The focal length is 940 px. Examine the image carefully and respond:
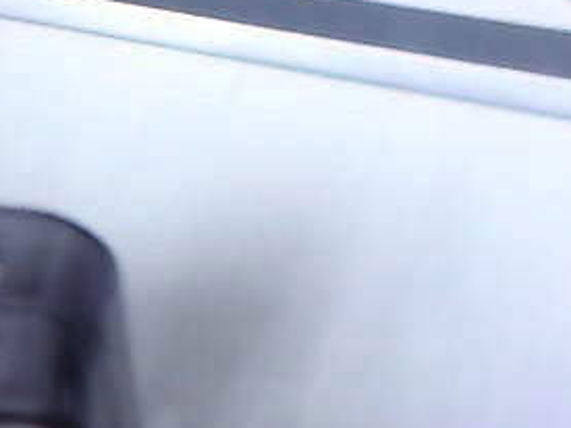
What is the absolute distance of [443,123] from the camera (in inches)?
7.88

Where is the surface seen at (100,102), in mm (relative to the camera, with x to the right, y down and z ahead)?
(-43, -26, 216)

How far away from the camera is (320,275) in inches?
6.98

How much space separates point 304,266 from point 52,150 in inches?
2.61

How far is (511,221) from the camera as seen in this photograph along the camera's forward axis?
18.0cm

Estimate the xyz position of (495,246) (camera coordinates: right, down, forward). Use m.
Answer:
(0.039, 0.006, 0.177)

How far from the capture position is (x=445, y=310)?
0.169 m

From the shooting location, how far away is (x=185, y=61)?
0.733ft

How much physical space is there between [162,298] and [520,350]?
0.065 m

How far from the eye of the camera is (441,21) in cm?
21.3

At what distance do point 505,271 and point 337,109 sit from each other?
0.182 feet

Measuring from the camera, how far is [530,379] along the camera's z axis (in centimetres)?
15.9

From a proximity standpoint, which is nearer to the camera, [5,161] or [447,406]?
[447,406]

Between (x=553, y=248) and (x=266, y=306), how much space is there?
0.176ft

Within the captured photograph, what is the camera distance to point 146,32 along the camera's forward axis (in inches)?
8.98

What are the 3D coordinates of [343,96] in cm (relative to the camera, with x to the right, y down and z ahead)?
(1.3, -2.6, 20.9)

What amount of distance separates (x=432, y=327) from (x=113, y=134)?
0.279 feet

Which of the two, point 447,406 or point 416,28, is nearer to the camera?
point 447,406

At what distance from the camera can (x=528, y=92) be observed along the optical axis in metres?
0.198

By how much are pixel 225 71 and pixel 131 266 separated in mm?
58
